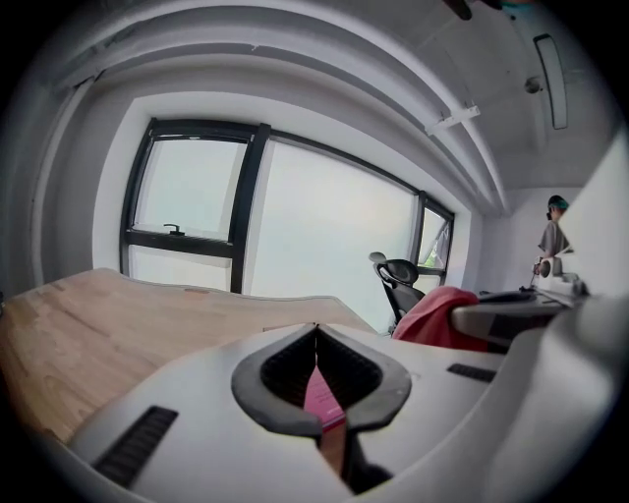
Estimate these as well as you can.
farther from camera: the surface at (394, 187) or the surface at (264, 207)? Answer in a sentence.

The surface at (394, 187) is more distant.

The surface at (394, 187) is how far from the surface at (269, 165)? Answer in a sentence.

The distance is about 1.181 m.

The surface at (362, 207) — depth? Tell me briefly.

Close to 1.233 m.

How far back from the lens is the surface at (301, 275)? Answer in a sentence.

That's 1.138 m.

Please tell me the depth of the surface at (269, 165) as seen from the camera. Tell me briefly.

0.974 m from the camera.

